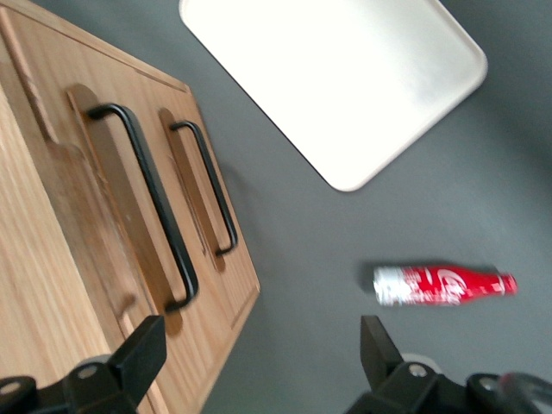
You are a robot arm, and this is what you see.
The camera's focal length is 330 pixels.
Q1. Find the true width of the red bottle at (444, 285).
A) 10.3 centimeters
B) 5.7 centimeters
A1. B

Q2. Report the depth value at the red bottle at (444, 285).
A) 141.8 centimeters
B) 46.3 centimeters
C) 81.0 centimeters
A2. B

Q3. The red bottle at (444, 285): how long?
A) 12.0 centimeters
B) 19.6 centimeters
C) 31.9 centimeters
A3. B

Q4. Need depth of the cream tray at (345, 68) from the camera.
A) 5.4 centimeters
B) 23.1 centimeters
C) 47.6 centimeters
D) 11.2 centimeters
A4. C

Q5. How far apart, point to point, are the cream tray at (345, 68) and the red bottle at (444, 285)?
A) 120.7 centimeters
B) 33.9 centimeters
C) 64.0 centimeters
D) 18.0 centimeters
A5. B

